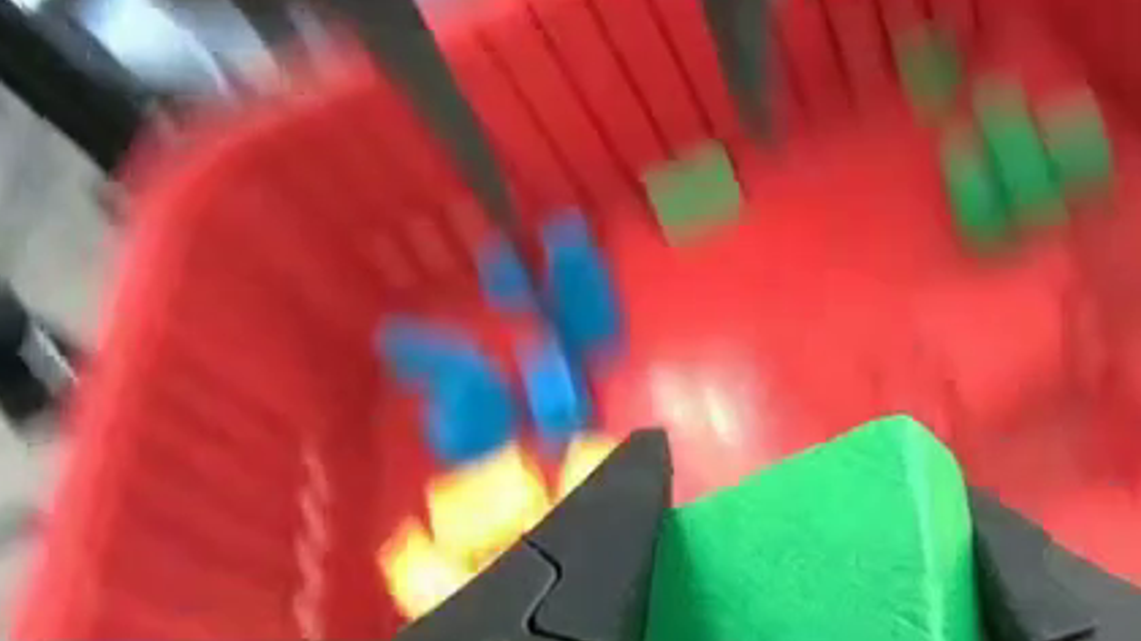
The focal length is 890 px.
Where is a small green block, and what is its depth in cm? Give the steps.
Pixel: (927, 55)
Edge pixels: (920, 29), (941, 113)
Apparent span = sqrt((941 - 920)^2 + (113 - 29)^2) = 87 px
Actual span: about 5.7 cm
Distance from the camera = focal length * actual span / apparent span = 890 * 5.7 / 87 = 58.3 cm
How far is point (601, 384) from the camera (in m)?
0.563
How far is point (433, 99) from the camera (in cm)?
21.5
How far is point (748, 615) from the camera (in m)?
0.078
